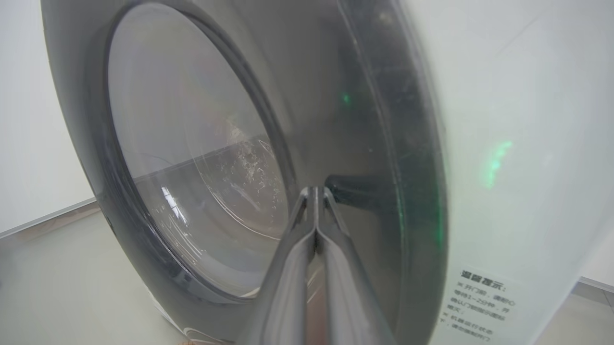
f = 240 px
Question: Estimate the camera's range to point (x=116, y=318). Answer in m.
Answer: Approximately 0.528 m

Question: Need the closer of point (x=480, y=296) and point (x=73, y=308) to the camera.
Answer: Point (x=480, y=296)

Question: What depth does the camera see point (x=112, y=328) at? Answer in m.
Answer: Approximately 0.508 m

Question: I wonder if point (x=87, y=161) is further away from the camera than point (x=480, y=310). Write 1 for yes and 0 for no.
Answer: 1

